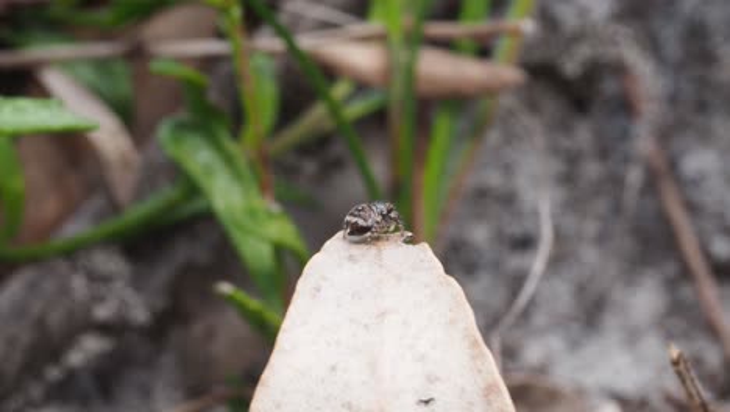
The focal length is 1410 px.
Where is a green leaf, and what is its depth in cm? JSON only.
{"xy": [233, 198], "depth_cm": 13.3}
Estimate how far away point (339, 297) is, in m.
0.096
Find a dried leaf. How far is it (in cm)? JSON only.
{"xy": [428, 69], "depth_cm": 15.5}
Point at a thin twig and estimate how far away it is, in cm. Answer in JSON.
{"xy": [531, 277], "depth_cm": 14.4}
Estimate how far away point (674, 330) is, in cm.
14.6
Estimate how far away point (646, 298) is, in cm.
14.8
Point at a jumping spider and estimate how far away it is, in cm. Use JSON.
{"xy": [372, 222], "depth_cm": 10.0}
